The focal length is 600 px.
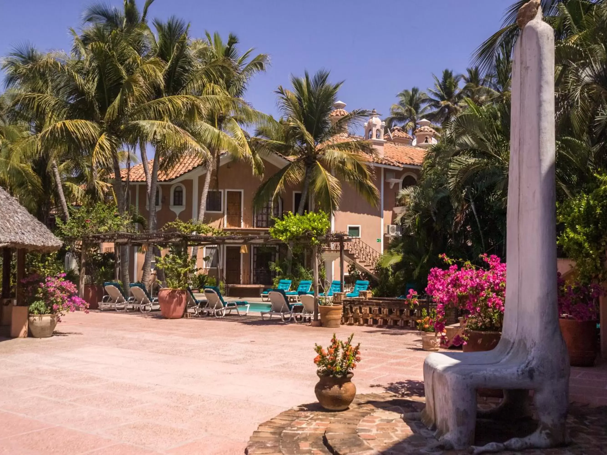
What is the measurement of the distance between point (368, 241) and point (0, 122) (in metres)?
16.9

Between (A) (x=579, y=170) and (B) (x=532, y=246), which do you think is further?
(A) (x=579, y=170)

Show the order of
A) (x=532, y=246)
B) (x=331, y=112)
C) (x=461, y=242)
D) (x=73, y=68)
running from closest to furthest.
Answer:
1. (x=532, y=246)
2. (x=461, y=242)
3. (x=73, y=68)
4. (x=331, y=112)

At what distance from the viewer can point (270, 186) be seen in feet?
85.3

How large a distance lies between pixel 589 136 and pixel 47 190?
2249 cm

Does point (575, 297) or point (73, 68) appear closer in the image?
point (575, 297)

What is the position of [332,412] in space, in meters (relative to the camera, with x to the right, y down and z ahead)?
(0.31, 1.99, 6.52)

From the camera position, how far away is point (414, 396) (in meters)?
7.42

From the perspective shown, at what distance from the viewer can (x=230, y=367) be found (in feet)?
31.7

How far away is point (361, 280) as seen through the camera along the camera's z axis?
27.1 metres

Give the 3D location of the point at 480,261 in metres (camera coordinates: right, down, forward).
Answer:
(5.01, 0.97, 17.13)

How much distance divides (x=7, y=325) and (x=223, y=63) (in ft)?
41.7

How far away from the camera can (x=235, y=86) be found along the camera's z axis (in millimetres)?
25802

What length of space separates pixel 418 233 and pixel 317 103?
8240 mm

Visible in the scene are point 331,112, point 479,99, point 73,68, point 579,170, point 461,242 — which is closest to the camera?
point 579,170

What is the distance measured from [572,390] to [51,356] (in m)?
8.52

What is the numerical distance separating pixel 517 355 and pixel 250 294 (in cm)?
2400

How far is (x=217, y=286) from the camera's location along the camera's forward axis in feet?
71.9

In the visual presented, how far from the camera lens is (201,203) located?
2578cm

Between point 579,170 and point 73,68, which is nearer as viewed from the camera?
point 579,170

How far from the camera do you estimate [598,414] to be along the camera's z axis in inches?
253

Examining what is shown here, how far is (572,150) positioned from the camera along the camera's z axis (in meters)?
12.2

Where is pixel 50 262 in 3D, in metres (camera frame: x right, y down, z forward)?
(-6.19, 0.86, 14.76)
